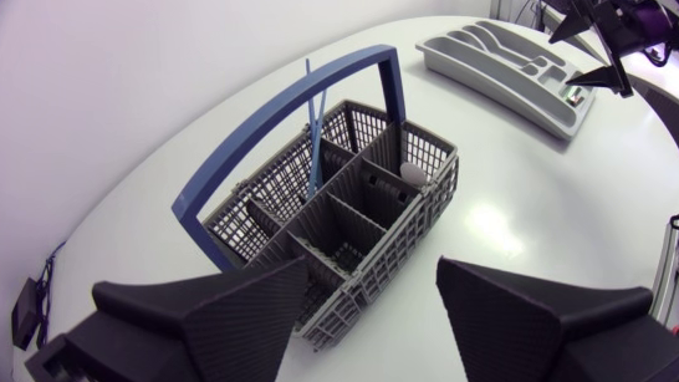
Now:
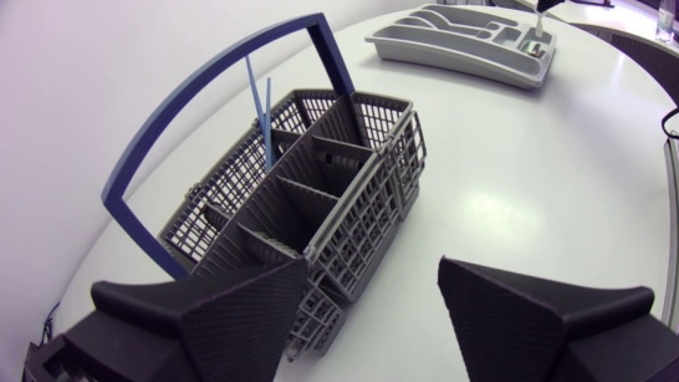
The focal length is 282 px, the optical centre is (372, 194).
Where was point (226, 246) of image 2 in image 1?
[271, 250]
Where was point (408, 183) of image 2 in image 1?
[436, 214]
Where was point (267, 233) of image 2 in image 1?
[310, 240]
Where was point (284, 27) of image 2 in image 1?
[360, 62]
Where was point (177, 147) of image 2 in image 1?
[209, 110]
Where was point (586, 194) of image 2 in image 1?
[582, 254]
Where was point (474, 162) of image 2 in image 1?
[493, 201]
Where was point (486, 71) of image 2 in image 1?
[524, 110]
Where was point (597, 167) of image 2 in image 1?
[599, 230]
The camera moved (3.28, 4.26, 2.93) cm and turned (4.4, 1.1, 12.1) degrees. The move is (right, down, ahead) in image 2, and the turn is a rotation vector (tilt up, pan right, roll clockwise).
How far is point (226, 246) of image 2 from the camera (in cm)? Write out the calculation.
Same point in image 1: (271, 250)
Lens distortion: too large to triangulate
Depth by eye ≈ 18.9 cm
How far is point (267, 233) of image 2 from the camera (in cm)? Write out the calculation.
Same point in image 1: (310, 240)
Lens distortion: small
With the camera's turn undone = (310, 240) rotated by (-4.4, -1.1, -12.1) degrees = (317, 276)
Disparity in x = 317 − 267 = 50 px
Pixels from centre = 317 − 372 = -55 px
Depth = (focal length × move right − pixels from centre × move ahead) ÷ disparity = (282 × 3.28 − (-55) × 2.93) ÷ 50 = (924.96 − (-161.15)) ÷ 50 = 1086.11 ÷ 50 = 21.7 cm
